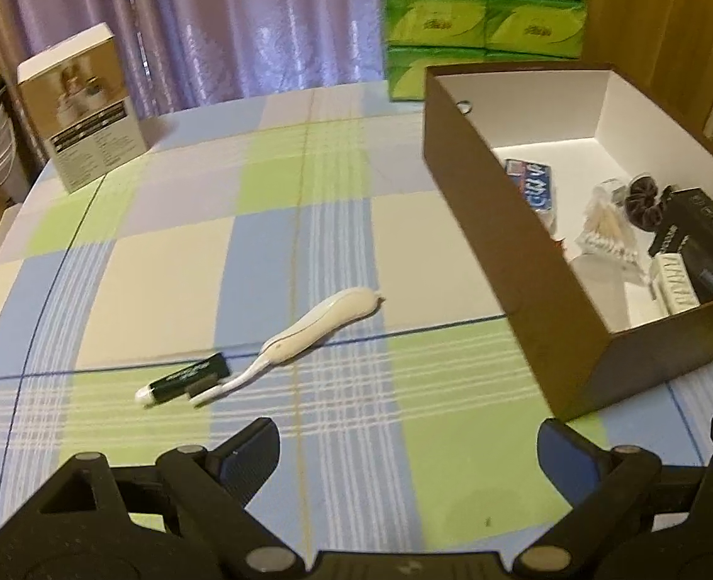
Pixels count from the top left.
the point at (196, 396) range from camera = 353 millimeters
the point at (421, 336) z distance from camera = 378 millimeters
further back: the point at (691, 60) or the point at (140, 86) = The point at (140, 86)
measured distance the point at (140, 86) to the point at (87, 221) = 1074 millimeters
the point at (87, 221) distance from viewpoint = 517 millimeters
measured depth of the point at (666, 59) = 656 millimeters
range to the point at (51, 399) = 363 millimeters
